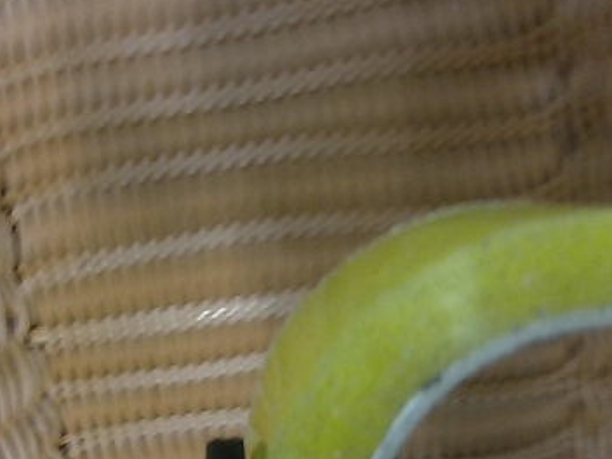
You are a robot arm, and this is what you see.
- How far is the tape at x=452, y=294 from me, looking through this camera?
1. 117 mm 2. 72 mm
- 1.
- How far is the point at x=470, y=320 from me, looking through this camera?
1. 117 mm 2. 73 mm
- 1.
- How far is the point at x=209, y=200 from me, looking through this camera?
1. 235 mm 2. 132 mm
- 1.
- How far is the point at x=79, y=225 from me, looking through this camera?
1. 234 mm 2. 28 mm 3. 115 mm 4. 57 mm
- 1.
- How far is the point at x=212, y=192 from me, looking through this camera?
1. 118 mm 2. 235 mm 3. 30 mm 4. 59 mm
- 2.
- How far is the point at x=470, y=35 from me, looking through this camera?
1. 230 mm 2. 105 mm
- 1.
